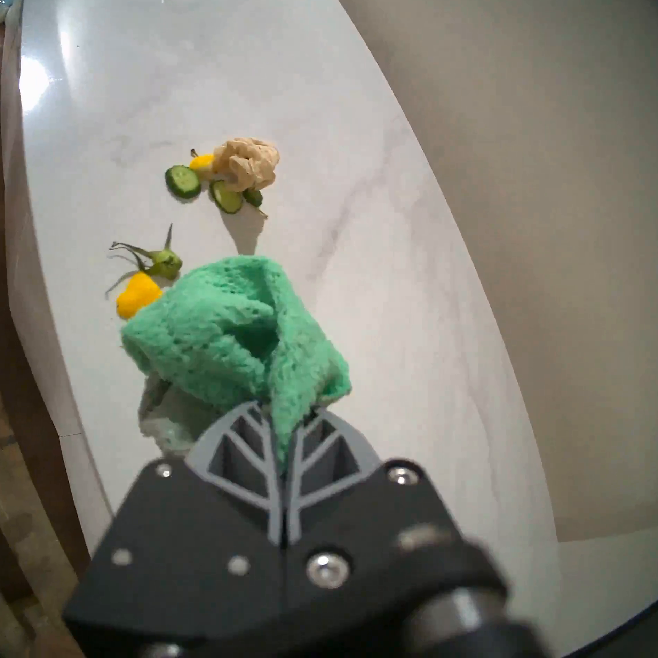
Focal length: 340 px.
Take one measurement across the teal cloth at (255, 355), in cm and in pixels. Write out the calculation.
Actual size ≈ 6.1 cm
Edges: (172, 286), (316, 407)
Size in the image = √((316 - 172)² + (407 - 286)²) = 188 px
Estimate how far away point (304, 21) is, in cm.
57.1
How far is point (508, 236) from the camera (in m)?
0.848
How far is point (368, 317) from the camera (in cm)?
36.9
